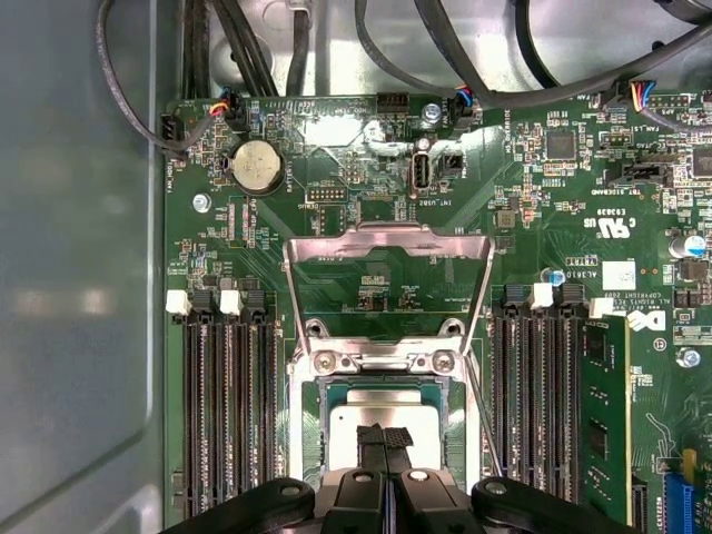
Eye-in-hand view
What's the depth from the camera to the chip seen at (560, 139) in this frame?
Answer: It's roughly 7.0 inches from the lens.
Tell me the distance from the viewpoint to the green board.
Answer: The depth is 7.0 inches.
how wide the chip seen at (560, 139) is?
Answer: Roughly 0.5 inches.
